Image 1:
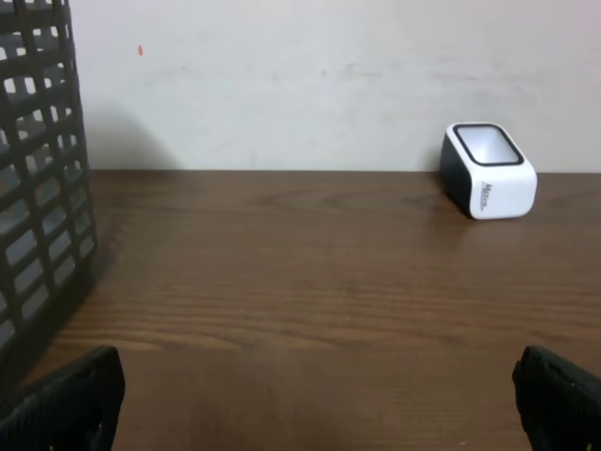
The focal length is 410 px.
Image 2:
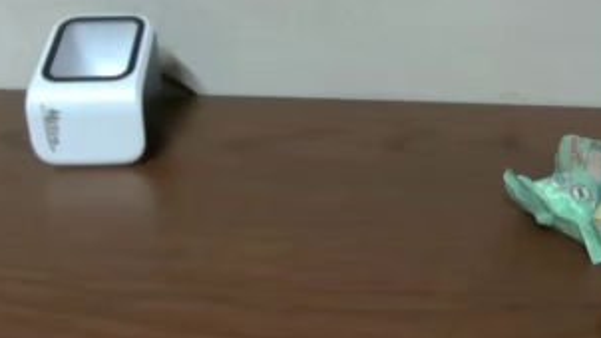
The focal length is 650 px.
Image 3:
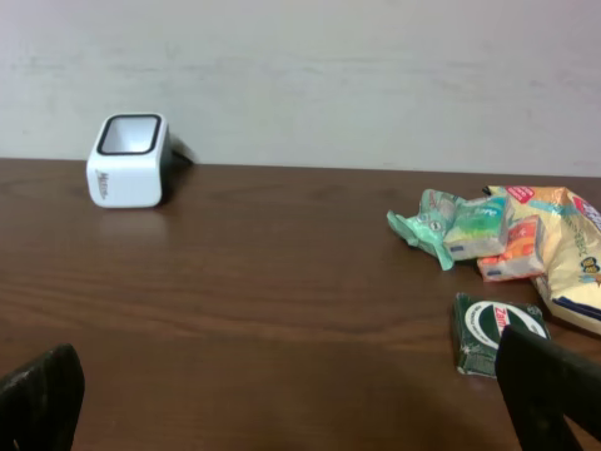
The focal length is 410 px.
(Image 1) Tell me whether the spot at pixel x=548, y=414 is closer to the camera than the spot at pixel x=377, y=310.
Yes.

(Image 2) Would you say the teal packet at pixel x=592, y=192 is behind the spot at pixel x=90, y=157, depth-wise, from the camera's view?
No.

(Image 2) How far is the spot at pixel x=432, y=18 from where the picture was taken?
~57.5 cm.

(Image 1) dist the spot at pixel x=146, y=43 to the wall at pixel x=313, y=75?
~22.3 cm.

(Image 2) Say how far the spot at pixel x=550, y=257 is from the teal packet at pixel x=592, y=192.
~5.3 cm.

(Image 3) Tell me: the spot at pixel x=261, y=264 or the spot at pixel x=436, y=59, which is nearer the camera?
The spot at pixel x=261, y=264.

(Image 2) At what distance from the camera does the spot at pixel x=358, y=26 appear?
~58.8 cm.

